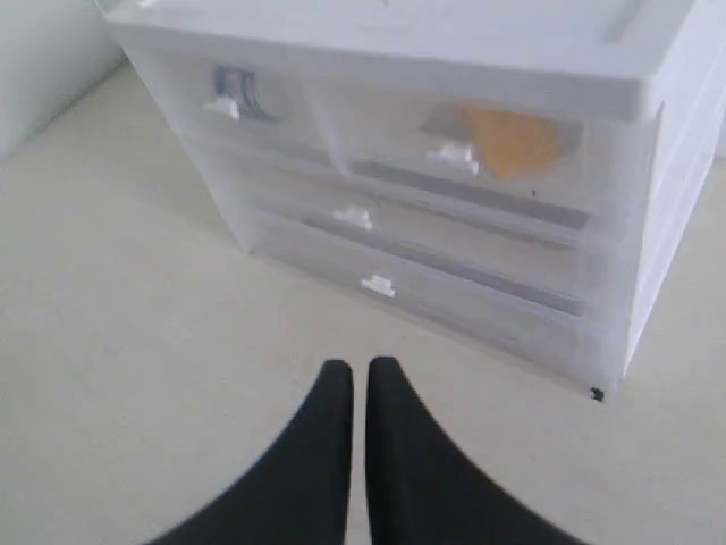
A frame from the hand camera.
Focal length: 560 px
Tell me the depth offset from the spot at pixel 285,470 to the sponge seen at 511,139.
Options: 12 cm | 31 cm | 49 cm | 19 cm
19 cm

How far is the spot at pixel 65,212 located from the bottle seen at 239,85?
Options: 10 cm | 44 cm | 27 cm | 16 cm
44 cm

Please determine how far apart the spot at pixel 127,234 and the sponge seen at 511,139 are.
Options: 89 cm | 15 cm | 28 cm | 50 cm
50 cm

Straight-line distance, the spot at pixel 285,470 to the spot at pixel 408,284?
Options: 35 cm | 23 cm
35 cm

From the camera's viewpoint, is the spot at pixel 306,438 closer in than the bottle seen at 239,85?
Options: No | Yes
Yes

